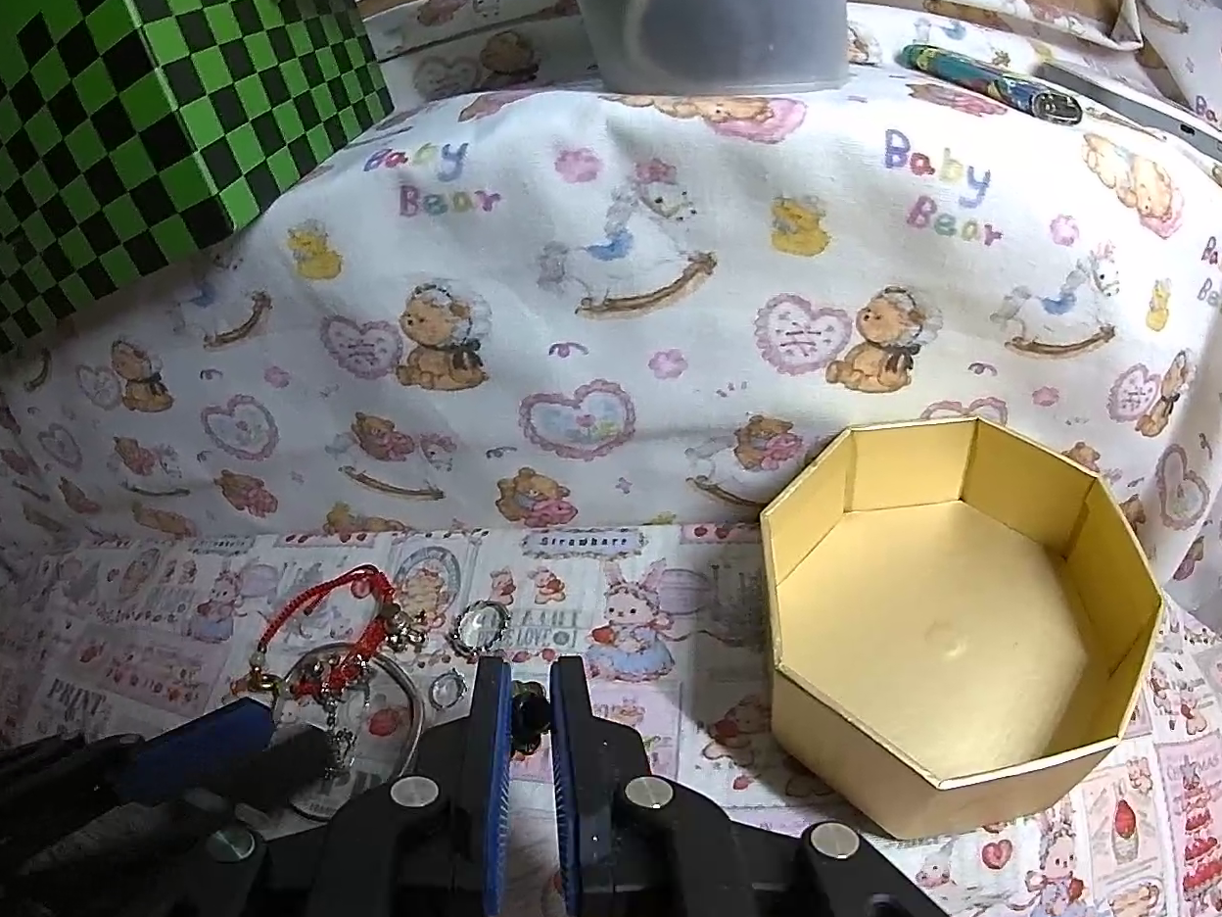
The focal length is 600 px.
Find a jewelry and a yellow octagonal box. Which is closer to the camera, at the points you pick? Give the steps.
Jewelry: at (477, 634), depth ~ 20.4 cm
Yellow octagonal box: at (966, 599), depth ~ 15.6 cm
Depths: 15.6 < 20.4
Closer to the camera: yellow octagonal box
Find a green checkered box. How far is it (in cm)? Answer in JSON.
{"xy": [107, 94], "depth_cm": 9.4}
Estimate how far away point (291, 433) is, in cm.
21.5
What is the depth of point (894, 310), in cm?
13.9
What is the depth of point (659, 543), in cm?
21.0
